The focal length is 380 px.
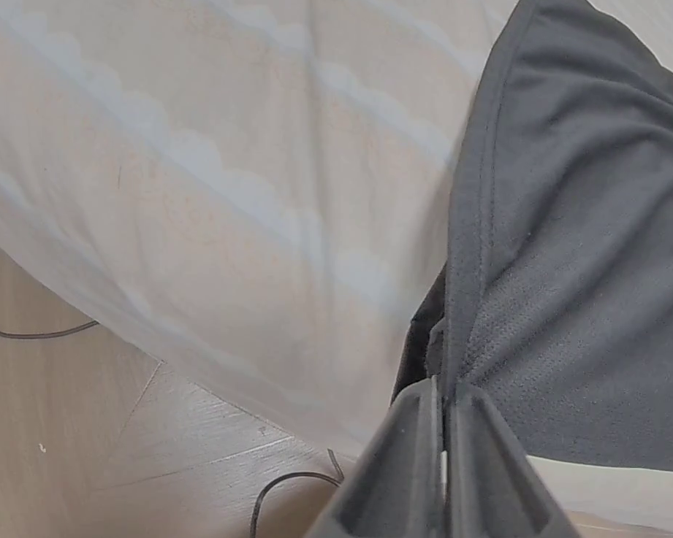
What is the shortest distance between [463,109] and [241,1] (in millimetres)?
133

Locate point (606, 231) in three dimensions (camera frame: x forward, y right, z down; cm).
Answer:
(17.5, 14.8, -1.6)

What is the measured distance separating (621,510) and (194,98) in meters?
0.313

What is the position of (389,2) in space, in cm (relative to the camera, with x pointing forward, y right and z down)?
(19.5, 2.5, -16.1)

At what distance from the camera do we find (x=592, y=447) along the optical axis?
6.15 inches

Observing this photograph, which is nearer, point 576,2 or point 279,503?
point 576,2

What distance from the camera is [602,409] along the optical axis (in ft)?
0.519

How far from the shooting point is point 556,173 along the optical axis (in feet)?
0.579

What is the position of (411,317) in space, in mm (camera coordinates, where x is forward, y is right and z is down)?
(148, 29, 19)

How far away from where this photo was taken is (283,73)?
0.532 feet

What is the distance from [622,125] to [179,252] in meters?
0.280

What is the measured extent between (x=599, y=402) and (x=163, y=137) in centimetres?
23.2

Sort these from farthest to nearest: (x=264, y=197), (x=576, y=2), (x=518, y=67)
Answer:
(x=576, y=2)
(x=518, y=67)
(x=264, y=197)

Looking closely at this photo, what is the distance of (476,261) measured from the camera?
14.9 cm

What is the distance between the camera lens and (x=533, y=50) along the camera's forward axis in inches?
8.12

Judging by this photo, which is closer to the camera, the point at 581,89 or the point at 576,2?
the point at 581,89

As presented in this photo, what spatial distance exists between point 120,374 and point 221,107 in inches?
18.45

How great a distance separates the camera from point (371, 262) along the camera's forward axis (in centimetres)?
15.0

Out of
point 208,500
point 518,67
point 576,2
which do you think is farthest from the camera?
point 208,500

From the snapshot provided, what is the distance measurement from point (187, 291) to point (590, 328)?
184mm

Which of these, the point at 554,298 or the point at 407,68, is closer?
the point at 554,298

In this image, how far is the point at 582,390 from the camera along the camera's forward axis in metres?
0.158

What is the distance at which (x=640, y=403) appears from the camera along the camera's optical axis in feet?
0.528
